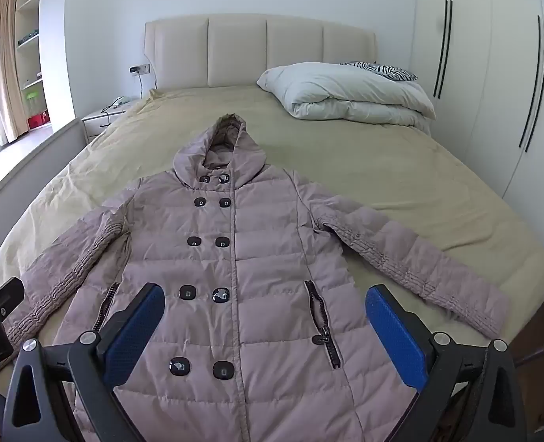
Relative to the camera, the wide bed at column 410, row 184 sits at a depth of 26 in.
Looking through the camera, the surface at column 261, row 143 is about 31 in away.
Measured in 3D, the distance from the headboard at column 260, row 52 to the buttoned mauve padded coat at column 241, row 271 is 69 in.
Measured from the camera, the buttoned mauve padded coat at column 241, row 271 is 15 in away.
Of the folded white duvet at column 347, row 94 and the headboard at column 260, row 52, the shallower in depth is the folded white duvet.
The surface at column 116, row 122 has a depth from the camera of 41 in.
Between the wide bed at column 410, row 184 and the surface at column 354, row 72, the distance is 29 in.
